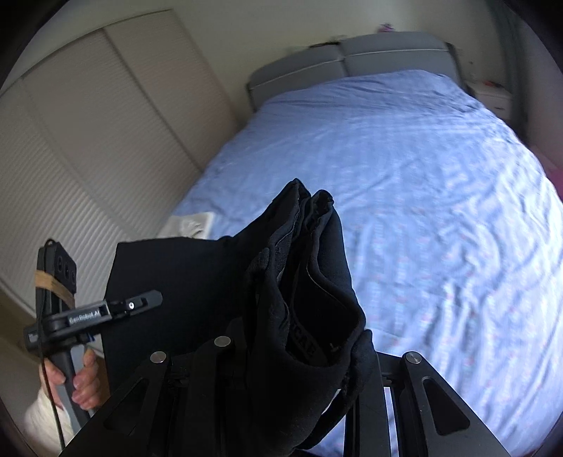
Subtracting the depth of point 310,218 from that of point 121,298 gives 0.042m.
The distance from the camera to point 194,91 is 1.601m.
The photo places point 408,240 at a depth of 0.418m.
